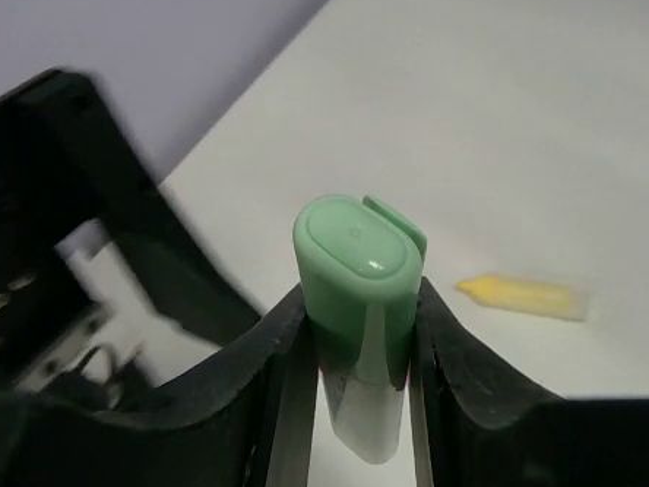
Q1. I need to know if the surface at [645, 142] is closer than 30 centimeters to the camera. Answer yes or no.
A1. no

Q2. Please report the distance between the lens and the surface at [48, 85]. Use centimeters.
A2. 18.5 centimeters

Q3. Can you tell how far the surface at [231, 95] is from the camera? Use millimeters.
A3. 712 millimeters

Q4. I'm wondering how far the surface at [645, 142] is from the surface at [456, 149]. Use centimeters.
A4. 15.5 centimeters

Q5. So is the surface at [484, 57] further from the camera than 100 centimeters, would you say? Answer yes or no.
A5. no

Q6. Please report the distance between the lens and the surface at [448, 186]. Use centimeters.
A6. 49.3 centimeters

